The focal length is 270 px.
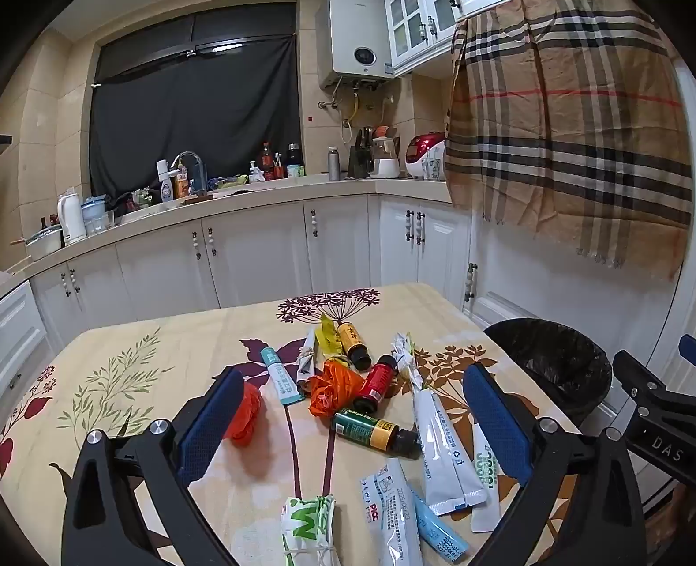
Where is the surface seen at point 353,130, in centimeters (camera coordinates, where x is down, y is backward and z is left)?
(-99.0, -156.5, -3.2)

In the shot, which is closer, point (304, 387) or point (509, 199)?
point (304, 387)

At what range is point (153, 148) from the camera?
1.24 meters

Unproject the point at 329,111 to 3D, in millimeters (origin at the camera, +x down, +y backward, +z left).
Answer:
(-1102, -1491, 121)

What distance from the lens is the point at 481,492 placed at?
128 millimetres

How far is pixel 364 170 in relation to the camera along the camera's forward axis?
146.9cm

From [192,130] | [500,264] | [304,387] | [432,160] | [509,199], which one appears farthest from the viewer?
[192,130]

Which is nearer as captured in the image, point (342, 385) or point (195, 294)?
point (342, 385)

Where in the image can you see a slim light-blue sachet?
(438, 529)

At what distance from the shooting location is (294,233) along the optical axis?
115.4 cm

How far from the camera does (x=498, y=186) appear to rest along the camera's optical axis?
1.752ft

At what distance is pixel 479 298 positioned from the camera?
2.447ft

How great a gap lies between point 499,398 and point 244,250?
3.768 ft

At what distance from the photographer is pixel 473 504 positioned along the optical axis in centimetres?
12.3

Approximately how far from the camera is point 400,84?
51.32 inches

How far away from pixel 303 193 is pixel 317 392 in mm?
997

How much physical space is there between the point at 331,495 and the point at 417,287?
38.6 cm

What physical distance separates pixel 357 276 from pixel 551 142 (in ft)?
3.51
